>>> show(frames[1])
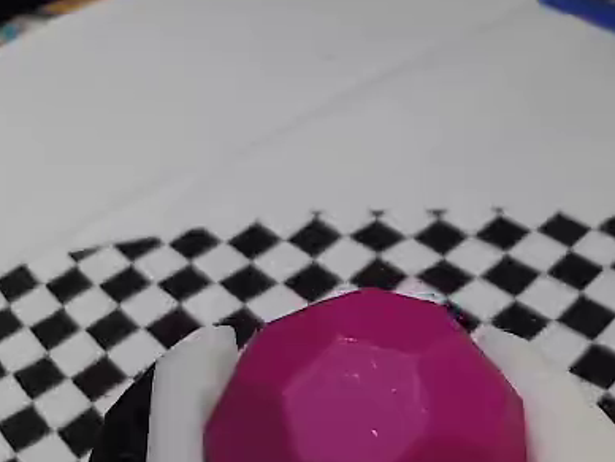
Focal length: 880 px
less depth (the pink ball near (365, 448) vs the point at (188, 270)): pink ball near (365, 448)
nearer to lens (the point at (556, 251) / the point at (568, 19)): point at (556, 251)
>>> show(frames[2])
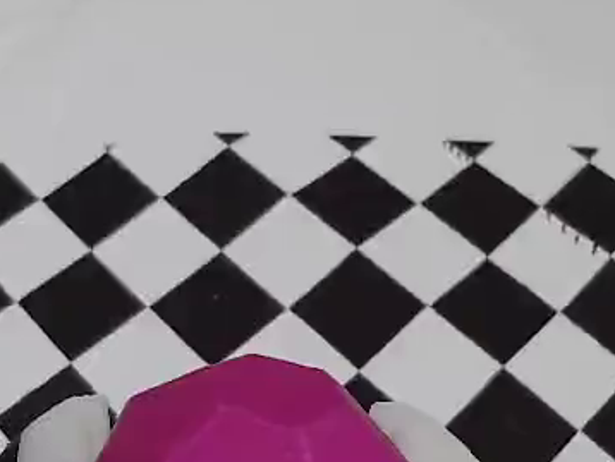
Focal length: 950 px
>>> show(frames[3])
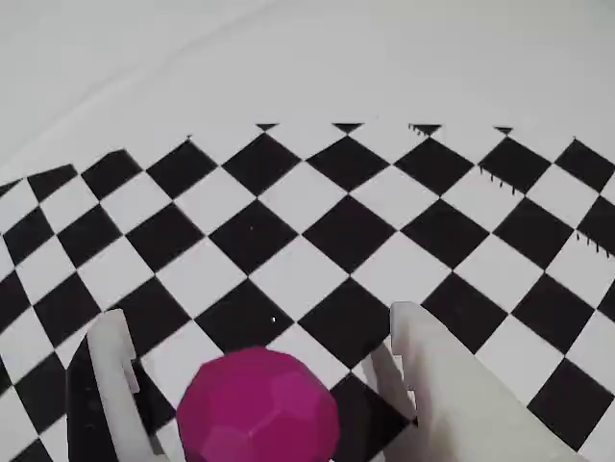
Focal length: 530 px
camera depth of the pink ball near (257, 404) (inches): 4
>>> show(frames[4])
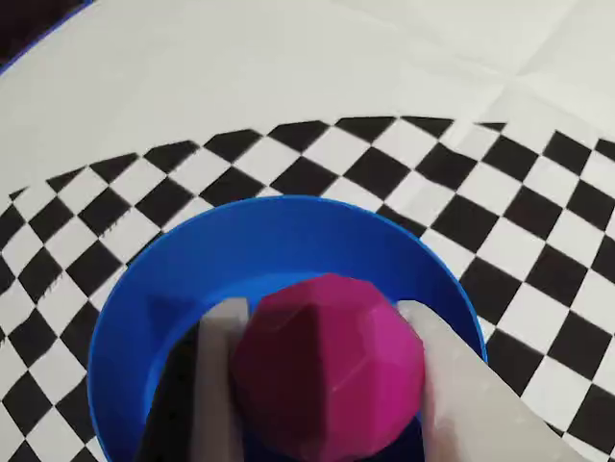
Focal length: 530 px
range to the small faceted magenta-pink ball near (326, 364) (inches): 3
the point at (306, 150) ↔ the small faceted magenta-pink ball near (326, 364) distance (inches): 6
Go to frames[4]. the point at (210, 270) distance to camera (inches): 7
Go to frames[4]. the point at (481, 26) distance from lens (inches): 11
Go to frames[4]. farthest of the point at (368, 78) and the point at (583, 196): point at (368, 78)
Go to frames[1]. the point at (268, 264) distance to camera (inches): 15
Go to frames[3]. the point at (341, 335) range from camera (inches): 5
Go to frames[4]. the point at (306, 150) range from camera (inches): 9
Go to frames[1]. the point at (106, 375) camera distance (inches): 13
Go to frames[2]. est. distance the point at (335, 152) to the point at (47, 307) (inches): 3
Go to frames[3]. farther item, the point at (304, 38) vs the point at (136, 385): point at (304, 38)
